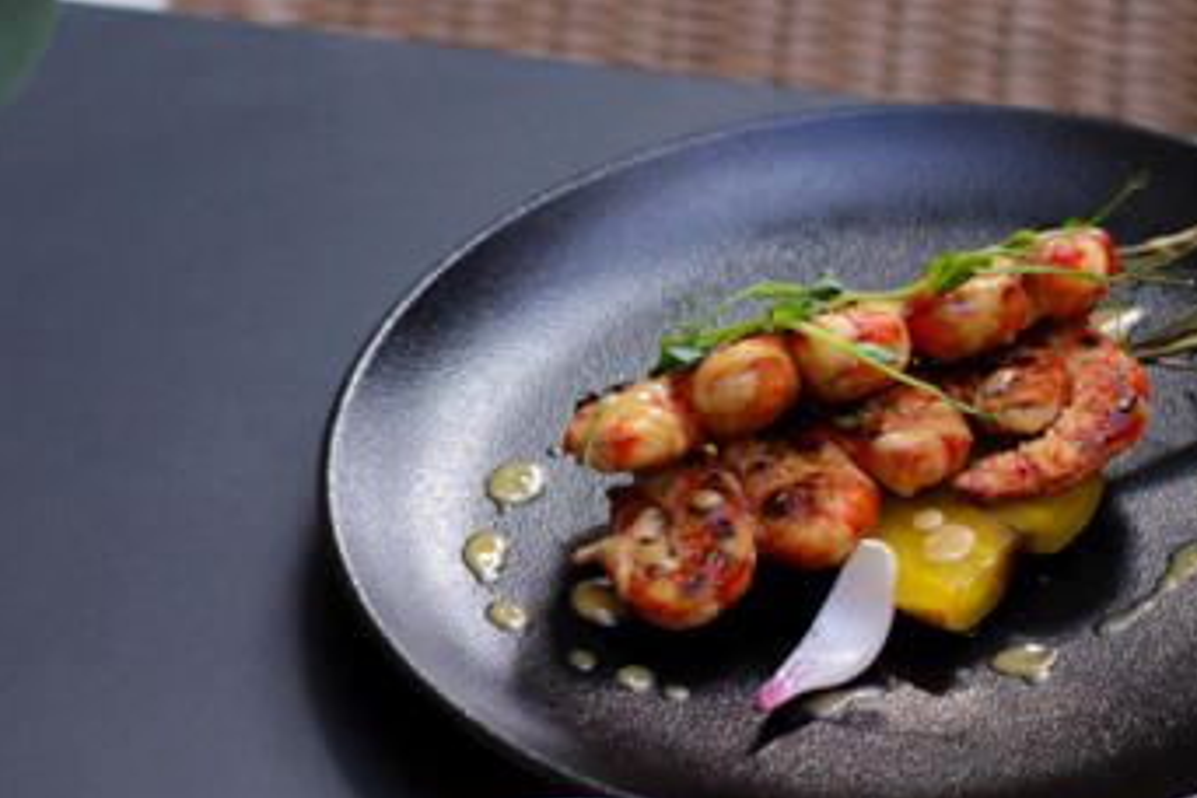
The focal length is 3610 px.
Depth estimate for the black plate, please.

792 millimetres.

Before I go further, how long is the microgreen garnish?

123 millimetres.

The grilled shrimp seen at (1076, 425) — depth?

841 millimetres.

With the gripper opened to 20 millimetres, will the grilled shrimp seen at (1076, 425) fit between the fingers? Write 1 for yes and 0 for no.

0

